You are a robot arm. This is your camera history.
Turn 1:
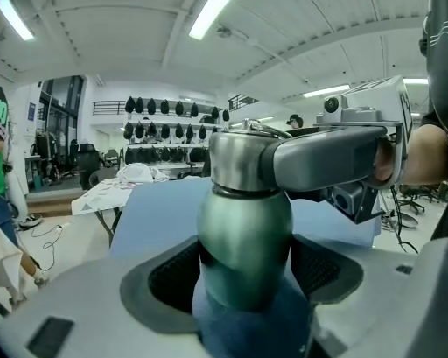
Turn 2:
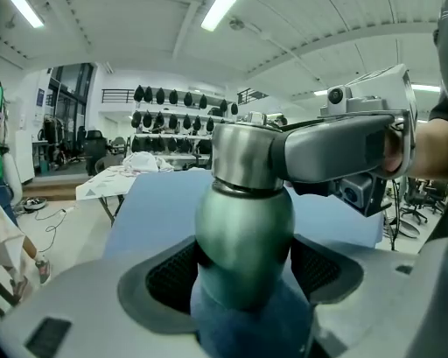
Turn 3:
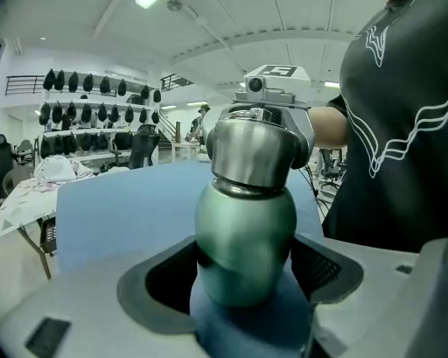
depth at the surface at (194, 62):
9 ft
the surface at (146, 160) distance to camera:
6 ft
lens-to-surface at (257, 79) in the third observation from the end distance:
9 ft
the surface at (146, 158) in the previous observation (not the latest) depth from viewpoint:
3 ft
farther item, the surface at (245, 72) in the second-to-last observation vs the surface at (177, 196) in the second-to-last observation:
The surface at (245, 72) in the second-to-last observation
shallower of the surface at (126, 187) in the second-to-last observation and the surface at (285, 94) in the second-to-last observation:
The surface at (126, 187) in the second-to-last observation
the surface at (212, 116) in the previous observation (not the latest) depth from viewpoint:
8 ft
